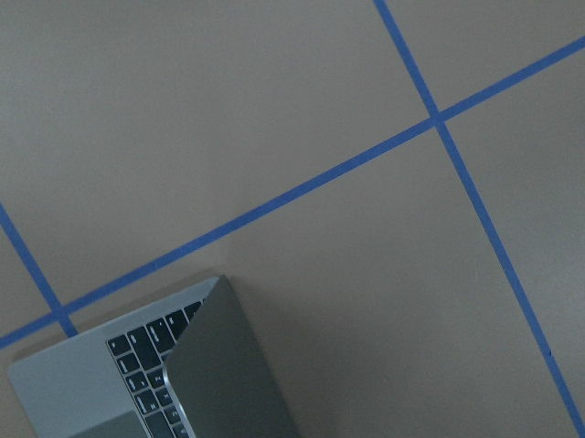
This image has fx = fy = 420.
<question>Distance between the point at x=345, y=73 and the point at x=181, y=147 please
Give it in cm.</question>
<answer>Best guess: 16.9 cm.</answer>
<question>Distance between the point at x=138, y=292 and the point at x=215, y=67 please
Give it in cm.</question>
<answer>Best guess: 22.2 cm.</answer>
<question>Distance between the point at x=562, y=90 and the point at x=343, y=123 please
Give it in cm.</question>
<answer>Best guess: 22.2 cm.</answer>
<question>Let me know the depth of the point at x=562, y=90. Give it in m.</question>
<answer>0.417 m from the camera.</answer>
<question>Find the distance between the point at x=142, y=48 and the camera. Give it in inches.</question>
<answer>About 15.2 in from the camera.</answer>
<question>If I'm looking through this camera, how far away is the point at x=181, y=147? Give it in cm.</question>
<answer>Roughly 39.4 cm from the viewpoint.</answer>
